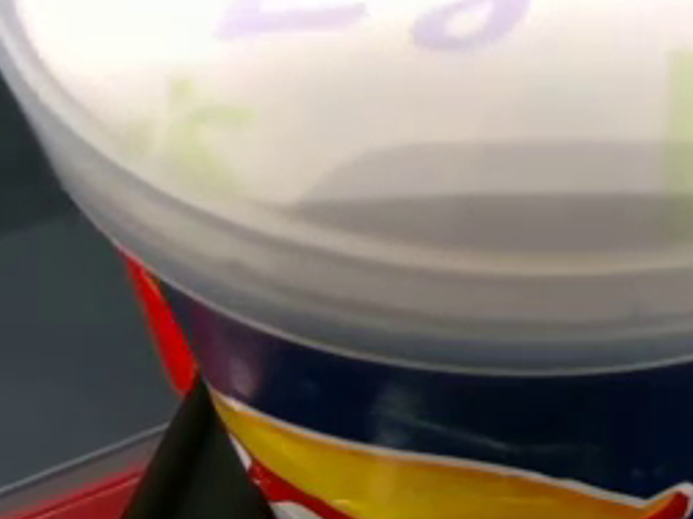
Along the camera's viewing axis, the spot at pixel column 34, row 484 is 13 inches out.
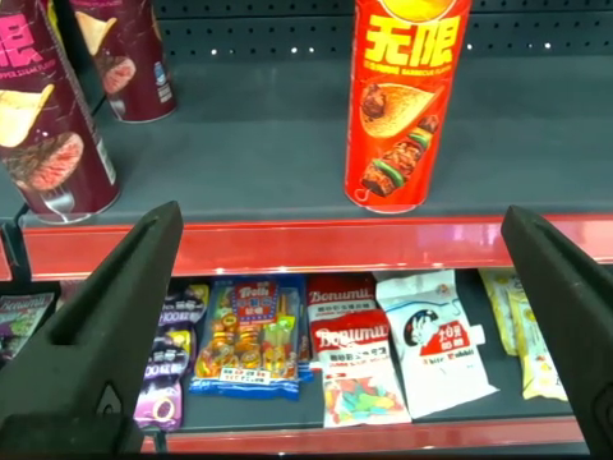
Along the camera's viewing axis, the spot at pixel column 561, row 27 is 20 inches out.
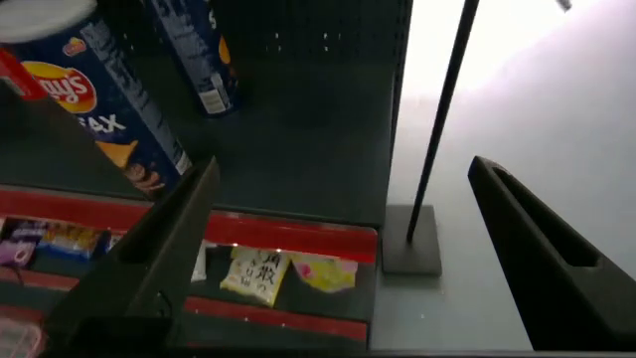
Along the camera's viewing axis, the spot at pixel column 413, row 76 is 72 inches out.
